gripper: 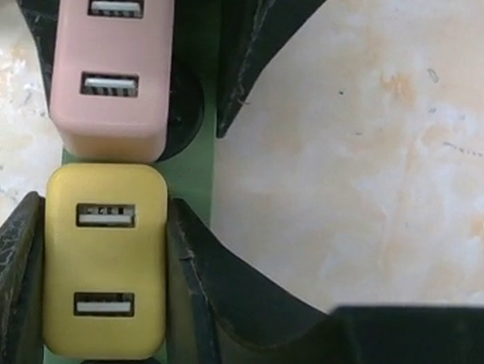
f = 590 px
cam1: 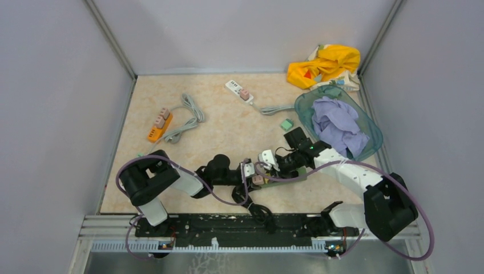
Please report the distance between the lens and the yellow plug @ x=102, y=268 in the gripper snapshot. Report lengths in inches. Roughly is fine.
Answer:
5
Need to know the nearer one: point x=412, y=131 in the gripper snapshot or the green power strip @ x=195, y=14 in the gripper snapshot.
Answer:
green power strip @ x=195, y=14 in the gripper snapshot
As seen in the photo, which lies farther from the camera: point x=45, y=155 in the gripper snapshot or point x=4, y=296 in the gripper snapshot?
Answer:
point x=45, y=155 in the gripper snapshot
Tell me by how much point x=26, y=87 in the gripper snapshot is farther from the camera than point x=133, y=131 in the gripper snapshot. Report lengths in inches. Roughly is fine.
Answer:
3
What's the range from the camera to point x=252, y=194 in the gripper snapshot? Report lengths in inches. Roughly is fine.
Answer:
9
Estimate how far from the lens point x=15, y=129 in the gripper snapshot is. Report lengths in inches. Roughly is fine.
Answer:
8
